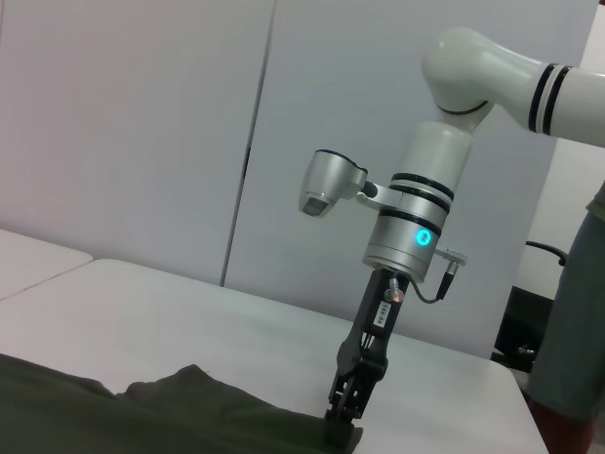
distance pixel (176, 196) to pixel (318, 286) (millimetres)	238
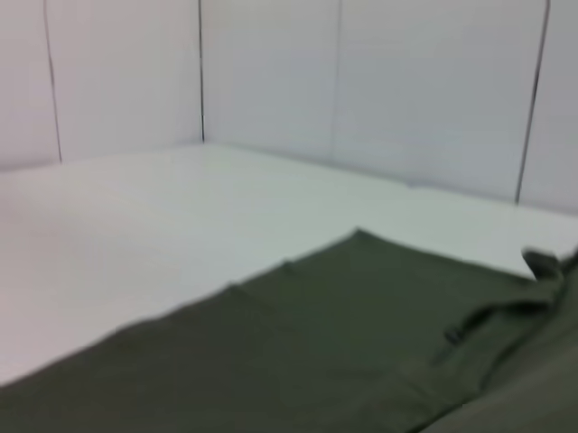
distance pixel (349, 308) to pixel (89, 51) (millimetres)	839
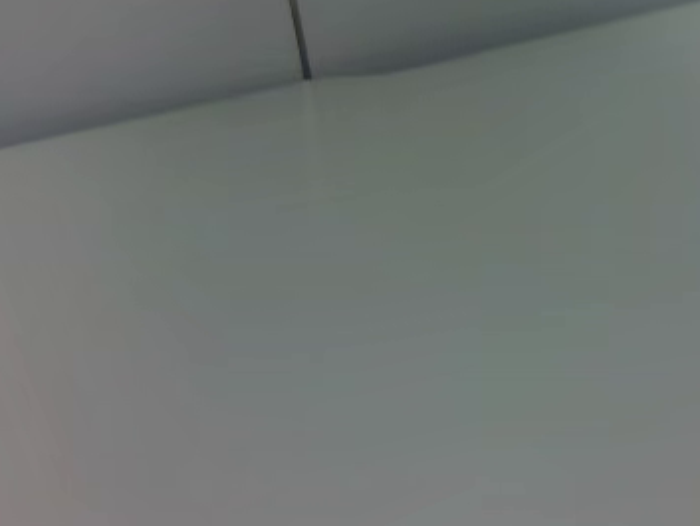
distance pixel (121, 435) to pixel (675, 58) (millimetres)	445
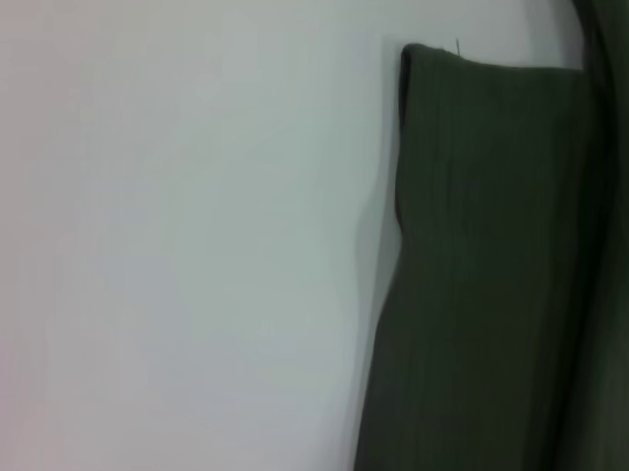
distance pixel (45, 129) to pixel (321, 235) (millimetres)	83
